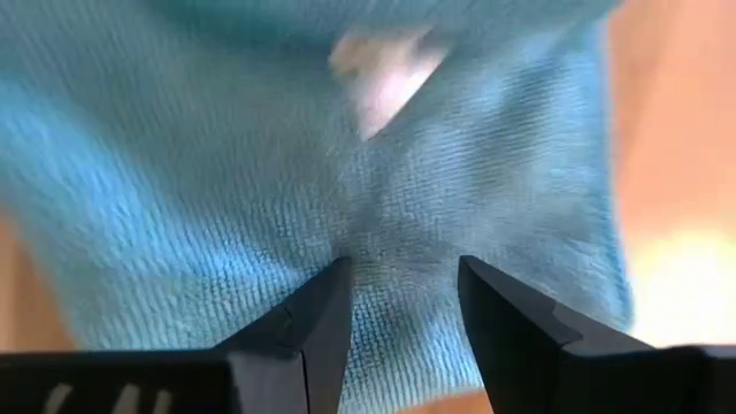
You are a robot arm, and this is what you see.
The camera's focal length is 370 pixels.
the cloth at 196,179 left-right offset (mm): left 59
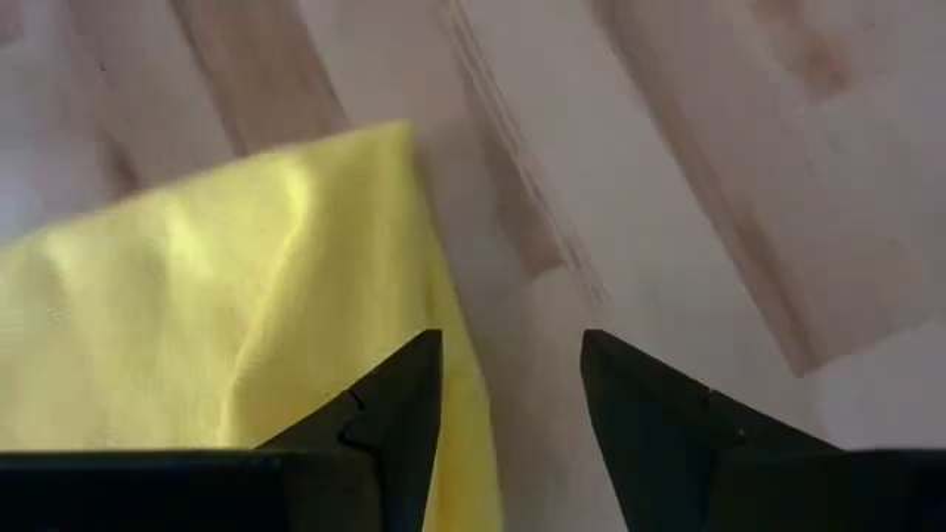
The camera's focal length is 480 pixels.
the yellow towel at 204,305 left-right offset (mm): left 91
